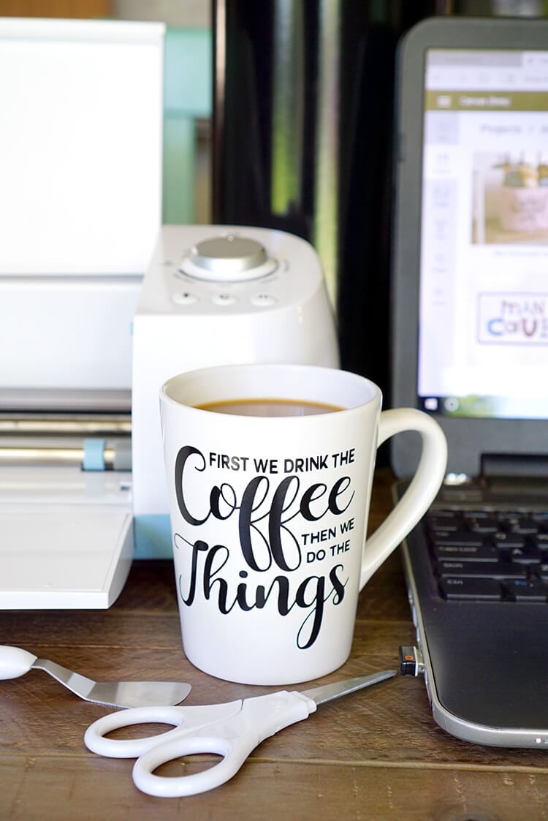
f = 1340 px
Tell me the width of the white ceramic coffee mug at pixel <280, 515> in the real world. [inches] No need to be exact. approximately 4 inches
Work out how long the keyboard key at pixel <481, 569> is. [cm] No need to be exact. approximately 4 centimetres
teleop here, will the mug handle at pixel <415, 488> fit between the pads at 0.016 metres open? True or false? false
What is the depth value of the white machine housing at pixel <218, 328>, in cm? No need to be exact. approximately 59 centimetres
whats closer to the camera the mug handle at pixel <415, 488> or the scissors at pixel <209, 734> the scissors
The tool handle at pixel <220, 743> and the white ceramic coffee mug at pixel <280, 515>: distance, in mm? approximately 86 millimetres
